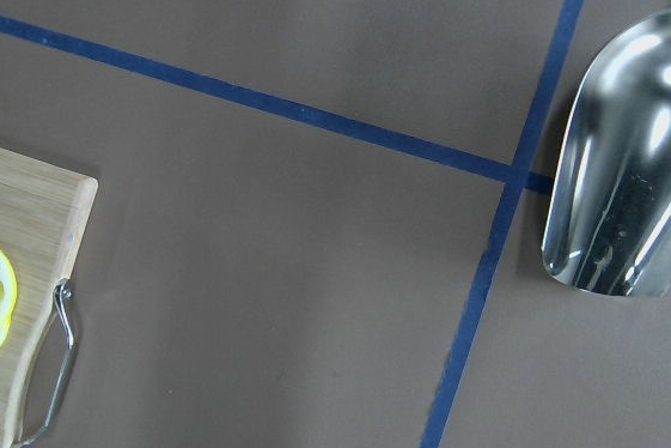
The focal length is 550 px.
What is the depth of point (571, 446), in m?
0.305
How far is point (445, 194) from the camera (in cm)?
30.9
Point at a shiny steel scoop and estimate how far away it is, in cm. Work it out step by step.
Pixel: (605, 244)
Edge pixels: (606, 46), (606, 294)
Size in the image = 294 - 46 = 248 px
Real size ~ 12.6 cm
Depth = focal length * real size / size in the image = 550 * 12.6 / 248 = 27.9 cm
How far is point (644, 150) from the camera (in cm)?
27.4
